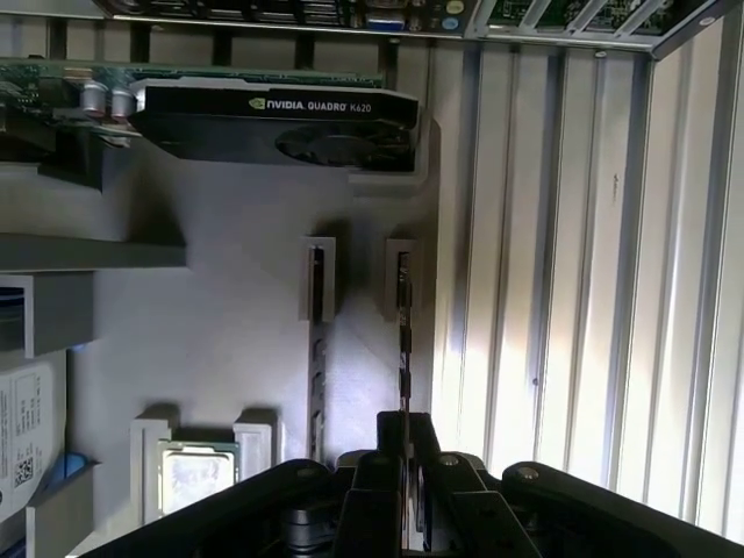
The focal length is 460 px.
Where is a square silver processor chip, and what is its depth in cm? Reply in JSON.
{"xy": [198, 470], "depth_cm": 20.7}
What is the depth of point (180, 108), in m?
0.136
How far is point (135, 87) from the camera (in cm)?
13.9
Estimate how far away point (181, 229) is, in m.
0.211
